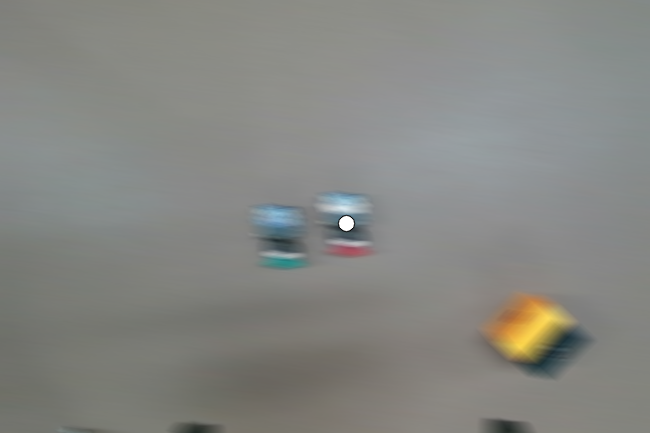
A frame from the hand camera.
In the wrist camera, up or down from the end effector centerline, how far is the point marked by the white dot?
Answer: Up by 51 mm.
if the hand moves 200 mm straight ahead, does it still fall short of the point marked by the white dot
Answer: Yes.
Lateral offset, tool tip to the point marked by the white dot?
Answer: Left by 33 mm.
